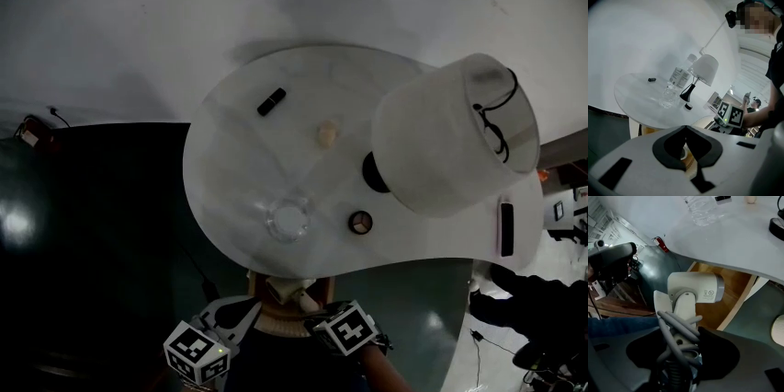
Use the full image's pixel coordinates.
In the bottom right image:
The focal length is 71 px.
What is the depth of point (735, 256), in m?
0.082
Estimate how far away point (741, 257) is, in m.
0.078
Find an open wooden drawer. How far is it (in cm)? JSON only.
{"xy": [734, 293], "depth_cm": 26.0}
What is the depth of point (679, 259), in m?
1.503
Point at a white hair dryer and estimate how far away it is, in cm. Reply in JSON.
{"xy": [694, 290], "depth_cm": 12.9}
